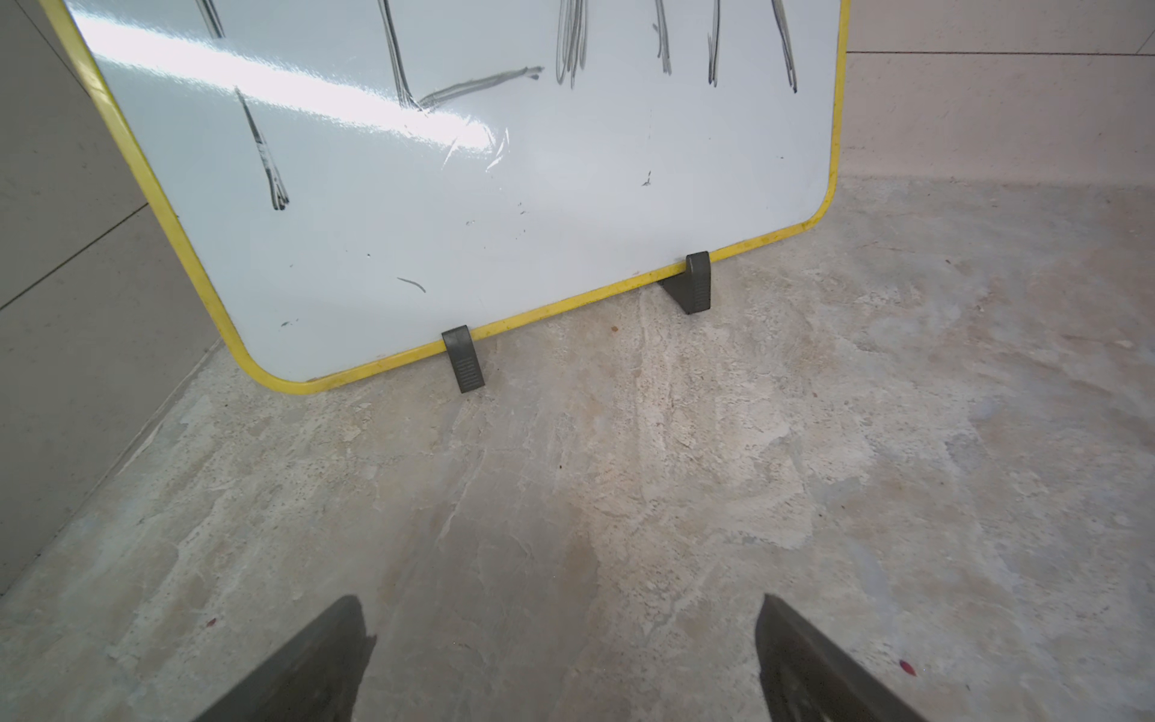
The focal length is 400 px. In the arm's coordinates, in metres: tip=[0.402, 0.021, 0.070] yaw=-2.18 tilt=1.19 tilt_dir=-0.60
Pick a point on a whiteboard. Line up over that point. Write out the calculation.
Whiteboard: pixel (394, 204)
Spot straight below the gripper: (564, 653)
Error right in the picture ~ -0.071 m
Error up in the picture ~ 0.143 m
Picture right, in the arm's axes = (cos(yaw), sin(yaw)) = (cos(-2.18), sin(-2.18)) = (-0.572, -0.820)
Picture up, in the arm's axes = (-sin(yaw), cos(yaw)) = (0.820, -0.572)
Move = error right * picture right + error up * picture up = -0.071 * (-0.572, -0.820) + 0.143 * (0.820, -0.572) = (0.158, -0.024) m
Target = tip + move = (0.402, 0.021) + (0.158, -0.024) = (0.560, -0.003) m
Length of the move = sqrt(0.158**2 + (-0.024)**2) = 0.160 m
Lined up already (within 0.02 m)? 0.160 >= 0.02, so no
